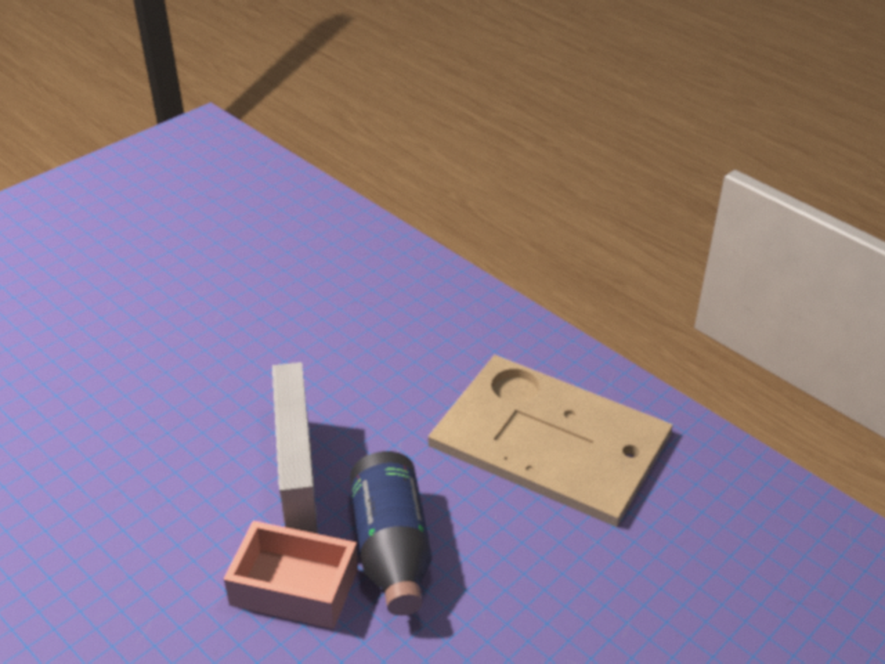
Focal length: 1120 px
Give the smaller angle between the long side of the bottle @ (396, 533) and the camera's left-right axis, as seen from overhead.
Around 81 deg
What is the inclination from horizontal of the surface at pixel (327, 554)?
Around 90 deg
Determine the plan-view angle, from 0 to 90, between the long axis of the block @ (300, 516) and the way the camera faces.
Around 9 deg
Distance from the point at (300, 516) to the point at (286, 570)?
Around 5.0 centimetres
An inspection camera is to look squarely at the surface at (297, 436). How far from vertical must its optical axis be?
Around 0 deg
